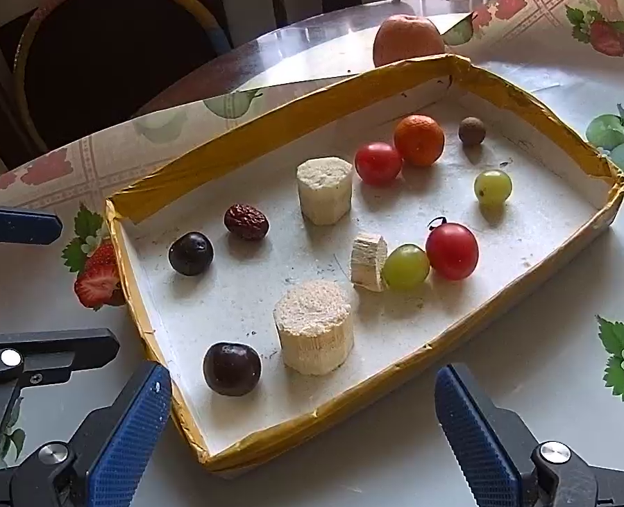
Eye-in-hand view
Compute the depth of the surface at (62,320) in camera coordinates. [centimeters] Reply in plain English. Close to 26.5 centimeters.
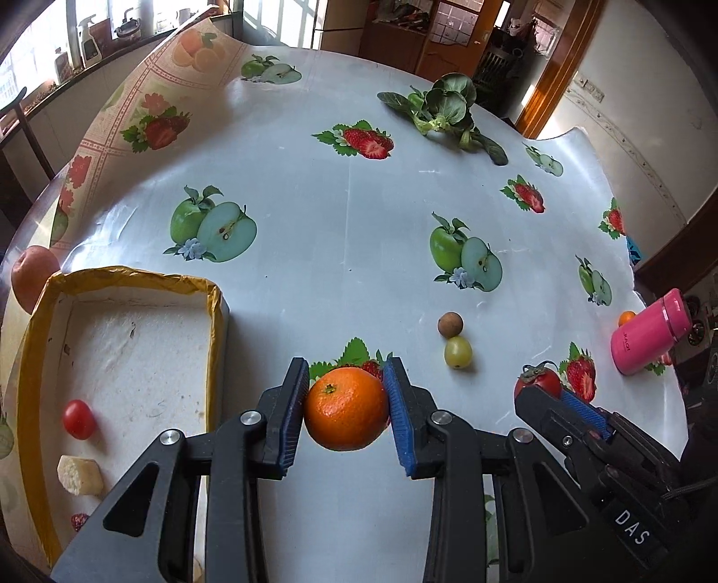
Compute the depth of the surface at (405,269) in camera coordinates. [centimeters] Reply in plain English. Close to 24.5 centimeters.
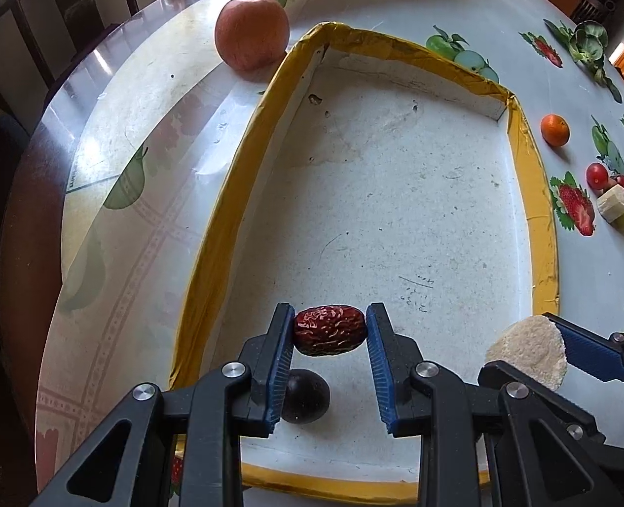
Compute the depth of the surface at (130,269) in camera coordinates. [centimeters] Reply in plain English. Close to 15.3 centimeters.
